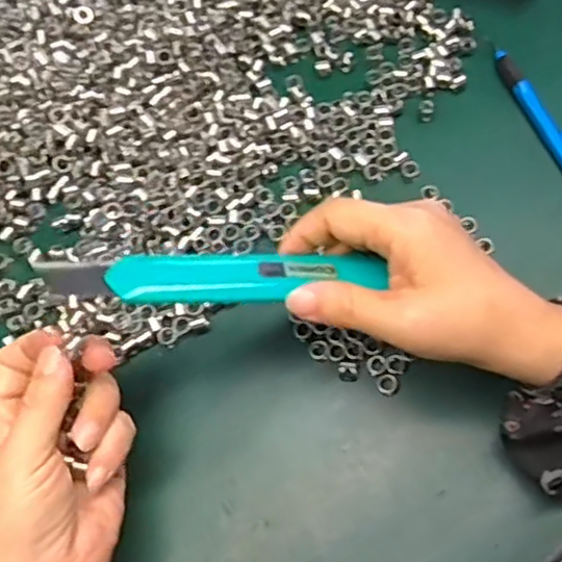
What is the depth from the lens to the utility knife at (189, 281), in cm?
29.4
